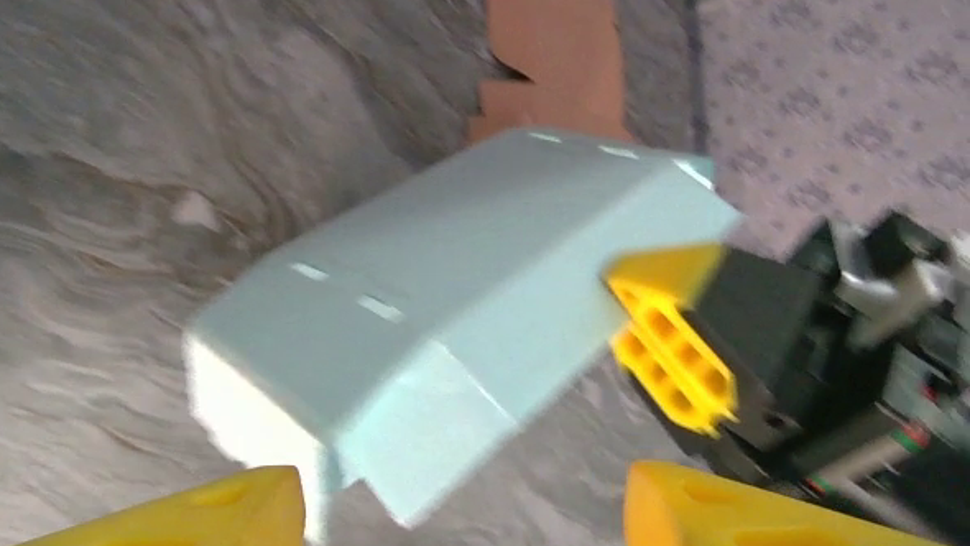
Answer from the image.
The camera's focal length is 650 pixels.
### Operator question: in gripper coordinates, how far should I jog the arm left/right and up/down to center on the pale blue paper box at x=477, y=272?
right: 0.006 metres, down: 0.033 metres

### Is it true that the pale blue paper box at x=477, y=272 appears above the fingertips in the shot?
yes

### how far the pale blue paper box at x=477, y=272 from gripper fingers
0.141 metres

